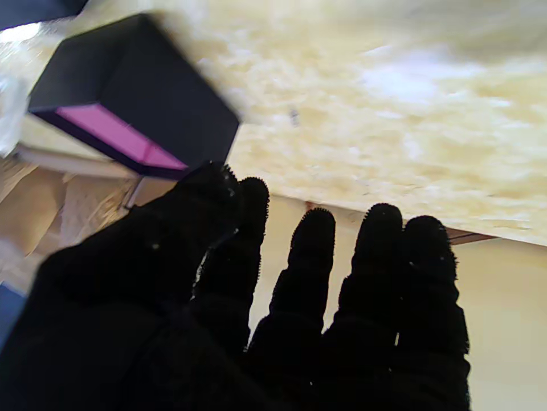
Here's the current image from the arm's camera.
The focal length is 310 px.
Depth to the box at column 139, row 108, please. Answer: About 0.216 m.
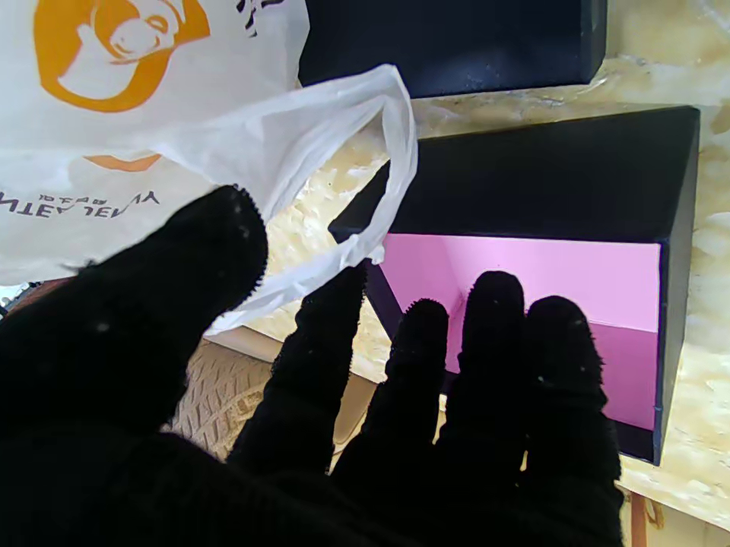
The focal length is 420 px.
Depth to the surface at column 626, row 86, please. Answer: About 0.161 m.
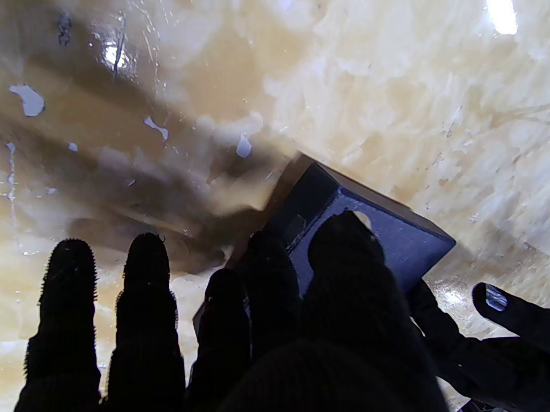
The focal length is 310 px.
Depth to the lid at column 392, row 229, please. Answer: About 0.173 m.
